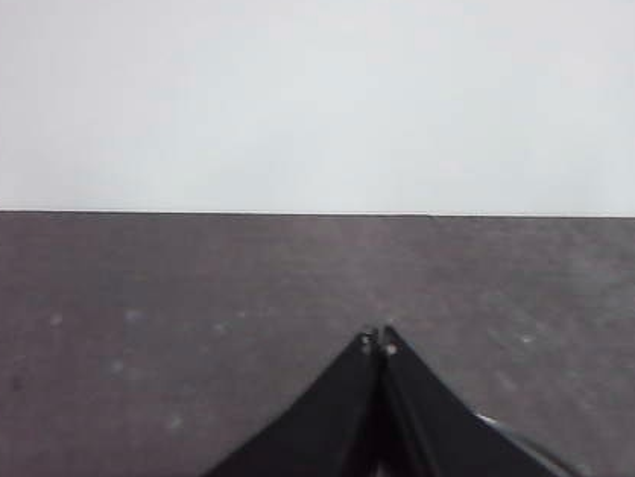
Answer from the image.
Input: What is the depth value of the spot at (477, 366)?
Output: approximately 69.7 centimeters
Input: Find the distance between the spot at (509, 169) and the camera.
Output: approximately 98.0 centimeters
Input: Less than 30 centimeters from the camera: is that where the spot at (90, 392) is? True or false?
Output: false
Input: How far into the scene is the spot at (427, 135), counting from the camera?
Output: approximately 90.1 centimeters
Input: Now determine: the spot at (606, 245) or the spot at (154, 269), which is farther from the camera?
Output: the spot at (606, 245)
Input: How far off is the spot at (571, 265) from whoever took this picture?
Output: approximately 93.0 centimeters
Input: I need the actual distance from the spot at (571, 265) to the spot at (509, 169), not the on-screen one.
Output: approximately 16.3 centimeters
